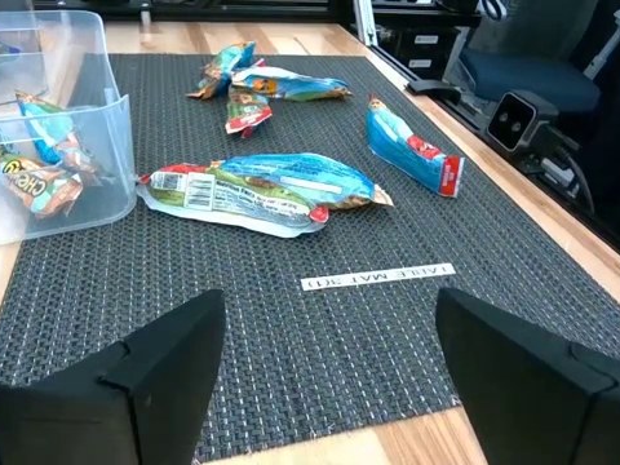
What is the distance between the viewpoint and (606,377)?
0.063m

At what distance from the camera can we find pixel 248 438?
18.0 cm

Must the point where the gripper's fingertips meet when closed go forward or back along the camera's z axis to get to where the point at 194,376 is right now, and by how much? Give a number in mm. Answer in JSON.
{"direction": "back", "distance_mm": 27}

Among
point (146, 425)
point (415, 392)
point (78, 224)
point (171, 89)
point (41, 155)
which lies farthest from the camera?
point (171, 89)

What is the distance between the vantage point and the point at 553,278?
28.5 centimetres

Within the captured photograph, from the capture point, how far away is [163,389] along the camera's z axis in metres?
0.069

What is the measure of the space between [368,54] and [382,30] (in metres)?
0.188

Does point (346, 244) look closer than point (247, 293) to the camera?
No

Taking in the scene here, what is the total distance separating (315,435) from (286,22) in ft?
2.176

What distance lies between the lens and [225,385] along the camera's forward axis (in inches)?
7.78

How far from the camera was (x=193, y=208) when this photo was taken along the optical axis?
0.921ft

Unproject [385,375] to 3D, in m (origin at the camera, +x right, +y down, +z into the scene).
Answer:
(0.038, 0.073, 0.213)

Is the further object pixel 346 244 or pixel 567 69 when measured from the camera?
pixel 567 69

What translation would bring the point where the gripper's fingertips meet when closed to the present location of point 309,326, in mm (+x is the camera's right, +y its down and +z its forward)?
(-7, 31, 120)

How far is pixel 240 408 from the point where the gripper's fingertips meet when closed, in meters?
0.108

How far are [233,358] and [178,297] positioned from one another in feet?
0.166

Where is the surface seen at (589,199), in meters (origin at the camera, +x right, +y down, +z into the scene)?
(0.234, -0.028, 0.355)

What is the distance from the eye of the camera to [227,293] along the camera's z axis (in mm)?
240

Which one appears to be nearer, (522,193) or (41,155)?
(41,155)

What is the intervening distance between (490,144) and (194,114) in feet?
0.971

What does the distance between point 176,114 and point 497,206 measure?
0.987 feet

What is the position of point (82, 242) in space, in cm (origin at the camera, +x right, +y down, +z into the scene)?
(-14.3, 0.6, 25.7)

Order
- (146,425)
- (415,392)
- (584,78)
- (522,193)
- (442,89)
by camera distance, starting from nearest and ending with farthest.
1. (146,425)
2. (415,392)
3. (522,193)
4. (442,89)
5. (584,78)

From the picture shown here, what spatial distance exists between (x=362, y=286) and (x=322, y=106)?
25.3cm

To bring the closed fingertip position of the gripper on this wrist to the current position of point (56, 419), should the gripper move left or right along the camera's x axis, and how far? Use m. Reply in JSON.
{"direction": "left", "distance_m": 0.033}

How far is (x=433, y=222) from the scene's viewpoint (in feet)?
1.037

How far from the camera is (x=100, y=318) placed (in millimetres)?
217
